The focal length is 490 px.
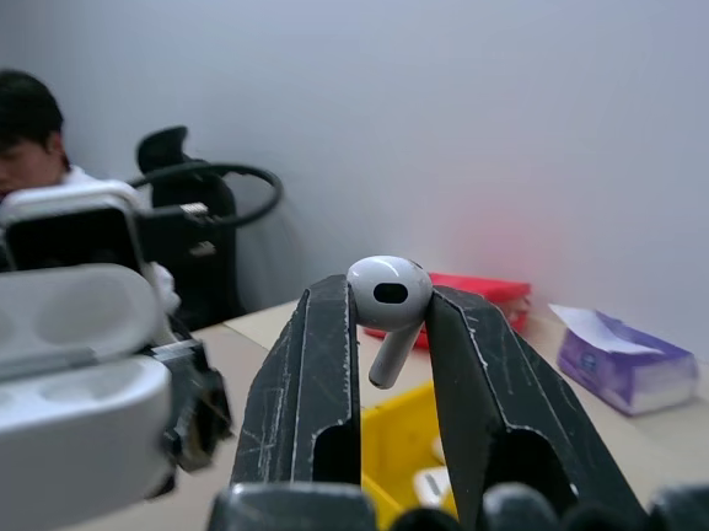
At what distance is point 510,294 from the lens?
0.674 meters

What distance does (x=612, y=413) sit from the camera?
1.710 ft

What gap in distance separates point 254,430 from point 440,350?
0.040 m

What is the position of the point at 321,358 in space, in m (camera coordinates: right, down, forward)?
(-0.004, 0.013, 0.065)

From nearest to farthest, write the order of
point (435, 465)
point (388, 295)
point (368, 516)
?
point (368, 516) → point (388, 295) → point (435, 465)

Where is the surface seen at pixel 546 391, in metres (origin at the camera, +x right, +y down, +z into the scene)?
(0.025, 0.016, 0.063)

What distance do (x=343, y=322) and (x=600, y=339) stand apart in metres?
0.566

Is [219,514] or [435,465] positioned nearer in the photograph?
[219,514]

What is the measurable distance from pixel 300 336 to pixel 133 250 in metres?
0.121

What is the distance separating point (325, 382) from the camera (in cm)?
6.1

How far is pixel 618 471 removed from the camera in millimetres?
57

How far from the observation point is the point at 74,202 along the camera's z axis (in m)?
0.163

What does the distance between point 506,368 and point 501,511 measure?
0.070 ft

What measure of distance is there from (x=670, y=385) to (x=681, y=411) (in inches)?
1.32

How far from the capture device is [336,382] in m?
0.062

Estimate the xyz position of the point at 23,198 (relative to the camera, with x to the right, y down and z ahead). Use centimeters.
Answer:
(-10.9, -2.2, 15.9)

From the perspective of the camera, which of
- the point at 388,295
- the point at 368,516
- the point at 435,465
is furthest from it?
the point at 435,465

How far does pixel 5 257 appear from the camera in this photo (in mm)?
146

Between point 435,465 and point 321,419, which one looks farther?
point 435,465

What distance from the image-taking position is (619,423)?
0.504 m

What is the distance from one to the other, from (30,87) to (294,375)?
109.8 cm

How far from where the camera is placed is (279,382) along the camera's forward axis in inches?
2.45
